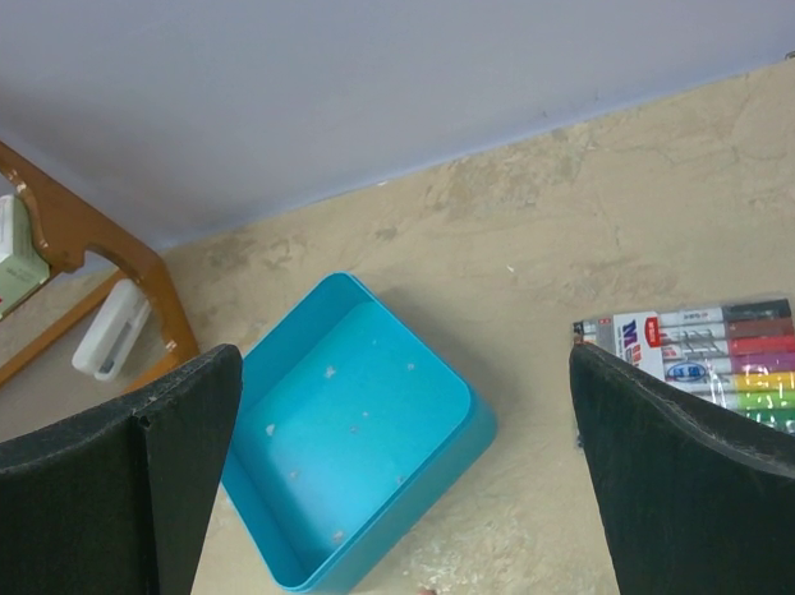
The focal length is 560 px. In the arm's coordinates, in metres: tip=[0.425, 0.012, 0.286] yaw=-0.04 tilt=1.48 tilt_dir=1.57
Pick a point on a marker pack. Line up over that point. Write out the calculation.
Marker pack: pixel (717, 351)
Going straight down, the gripper lands at: (576, 532)
Offset right in the picture ≈ 0.112 m
Offset up in the picture ≈ 0.101 m
Picture right, in the arm's axes = (cos(yaw), sin(yaw)) = (cos(-0.04), sin(-0.04)) = (0.999, -0.040)
Picture up, in the arm's axes = (-sin(yaw), cos(yaw)) = (0.040, 0.999)
Move = offset right × picture right + offset up × picture up = 0.112 × (0.999, -0.040) + 0.101 × (0.040, 0.999) = (0.116, 0.096) m
New position = tip + move = (0.425, 0.012) + (0.116, 0.096) = (0.541, 0.108) m
Length of the move = √(0.116² + 0.096²) = 0.151 m
Already lined up (within 0.02 m)? 0.151 ≥ 0.02, so no
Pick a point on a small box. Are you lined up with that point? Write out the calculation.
Small box: pixel (3, 266)
Going straight down, the gripper lands at: (576, 532)
Offset right in the picture ≈ -0.366 m
Offset up in the picture ≈ 0.183 m
Picture right, in the arm's axes = (cos(yaw), sin(yaw)) = (cos(-0.04), sin(-0.04)) = (0.999, -0.040)
Picture up, in the arm's axes = (-sin(yaw), cos(yaw)) = (0.040, 0.999)
Move = offset right × picture right + offset up × picture up = -0.366 × (0.999, -0.040) + 0.183 × (0.040, 0.999) = (-0.358, 0.197) m
New position = tip + move = (0.425, 0.012) + (-0.358, 0.197) = (0.067, 0.209) m
Length of the move = √((-0.358)² + 0.197²) = 0.409 m
Lined up (within 0.02 m)? 0.409 ≥ 0.02, so no
